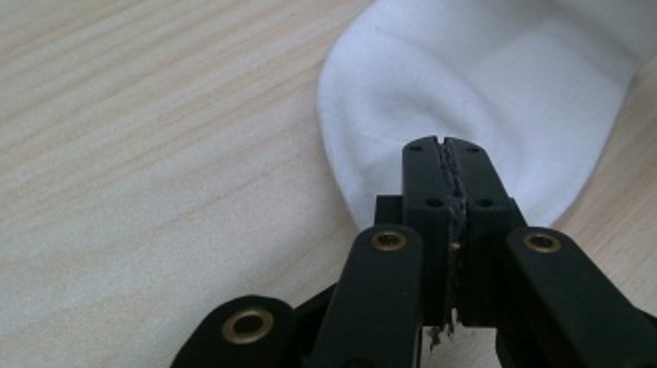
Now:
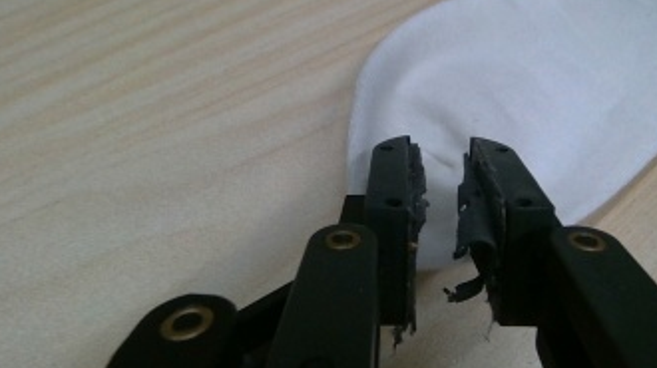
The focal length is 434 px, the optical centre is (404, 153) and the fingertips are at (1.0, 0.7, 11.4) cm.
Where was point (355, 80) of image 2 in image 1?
[315, 105]
